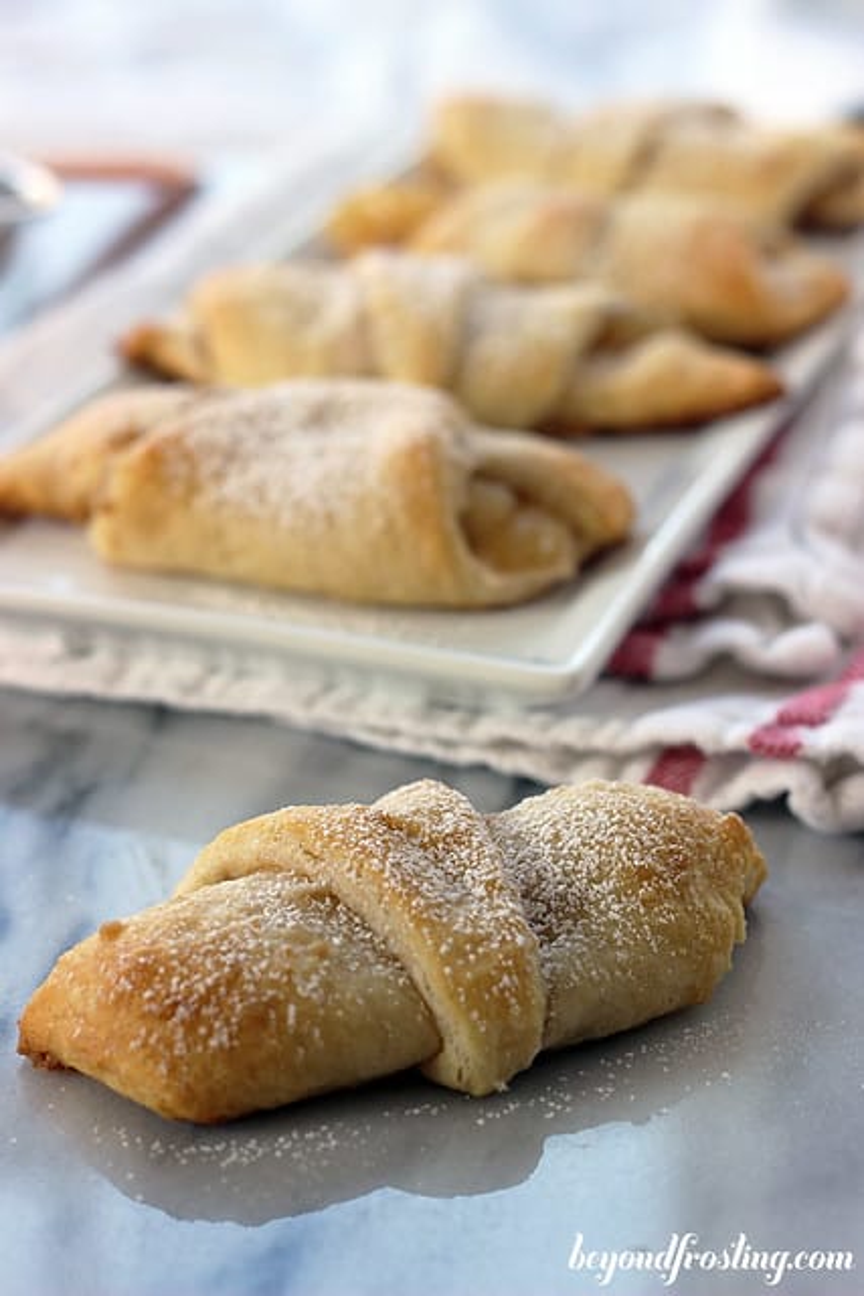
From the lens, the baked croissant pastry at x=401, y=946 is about 398 mm away.
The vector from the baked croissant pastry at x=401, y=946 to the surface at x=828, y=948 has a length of 79 mm.
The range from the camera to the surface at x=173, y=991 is 392 mm.
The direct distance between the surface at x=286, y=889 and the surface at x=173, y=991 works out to 26 mm.
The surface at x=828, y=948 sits 436 mm from the camera.
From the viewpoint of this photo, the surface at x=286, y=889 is 408 mm away.
